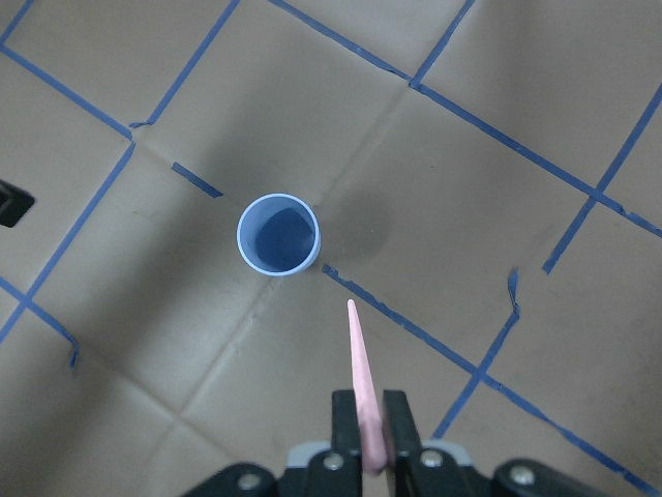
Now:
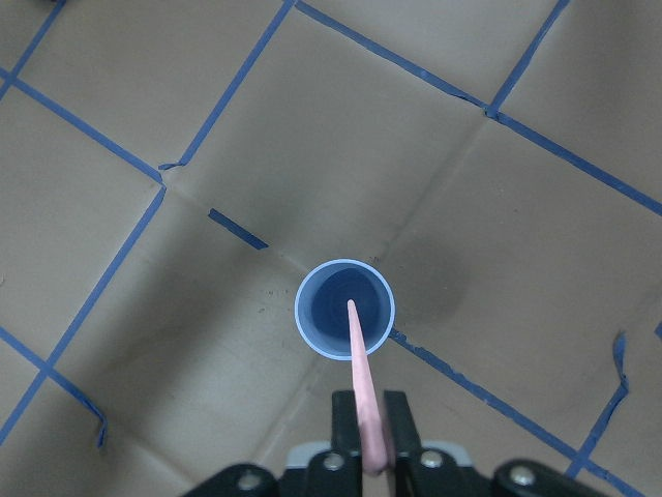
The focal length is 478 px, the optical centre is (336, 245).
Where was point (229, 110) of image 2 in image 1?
[191, 77]
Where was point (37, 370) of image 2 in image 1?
[17, 302]
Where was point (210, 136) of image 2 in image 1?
[174, 99]
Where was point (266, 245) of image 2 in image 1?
[221, 194]
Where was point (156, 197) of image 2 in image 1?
[126, 151]
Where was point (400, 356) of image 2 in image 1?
[333, 289]
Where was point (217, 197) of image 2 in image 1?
[180, 152]
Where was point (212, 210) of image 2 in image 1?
[175, 163]
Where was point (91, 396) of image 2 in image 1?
[65, 324]
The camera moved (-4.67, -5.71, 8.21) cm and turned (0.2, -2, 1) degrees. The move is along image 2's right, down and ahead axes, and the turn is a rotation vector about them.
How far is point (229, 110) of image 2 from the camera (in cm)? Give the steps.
In image 1: (191, 77)
Lens distortion: small
Corrected for the turn = (191, 77) rotated by (-0.2, 2, -1) degrees = (206, 83)
Parallax in y = 83 − 110 = -27 px
Pixels from centre = 83 − 245 = -162 px
Depth = (focal length × move down − pixels from centre × move ahead) / parallax = (478 × (-5.71) − (-162) × 8.21) / (-27) = (-2729.38 − (-1330.02)) / (-27) = -1399.36 / (-27) = 51.8 cm
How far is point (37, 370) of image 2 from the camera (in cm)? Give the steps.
In image 1: (17, 302)
Lens distortion: small
Corrected for the turn = (17, 302) rotated by (-0.2, 2, -1) degrees = (41, 308)
Parallax in y = 308 − 370 = -62 px
Pixels from centre = 308 − 245 = 63 px
Depth = (focal length × move down − pixels from centre × move ahead) / parallax = (478 × (-5.71) − 63 × 8.21) / (-62) = (-2729.38 − 517.23) / (-62) = -3246.61 / (-62) = 52.4 cm
